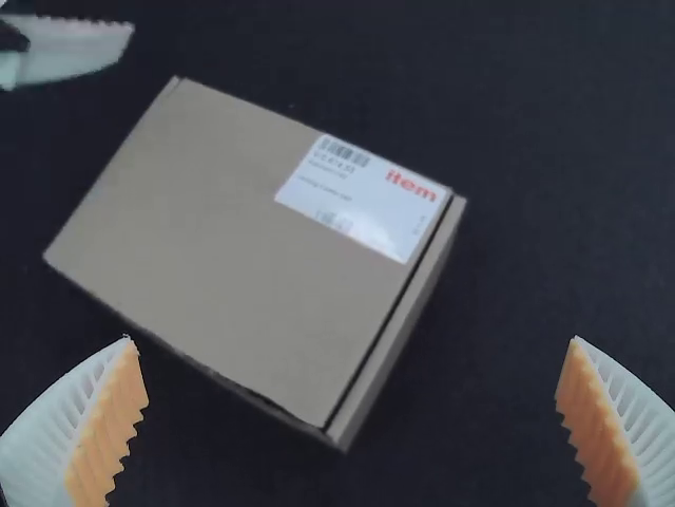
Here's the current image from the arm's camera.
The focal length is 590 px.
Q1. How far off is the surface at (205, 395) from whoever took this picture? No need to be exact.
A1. 13 in

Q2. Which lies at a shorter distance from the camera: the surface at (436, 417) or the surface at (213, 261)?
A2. the surface at (213, 261)

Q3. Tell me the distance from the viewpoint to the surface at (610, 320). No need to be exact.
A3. 13 in

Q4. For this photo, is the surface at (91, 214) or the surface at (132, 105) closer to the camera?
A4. the surface at (91, 214)

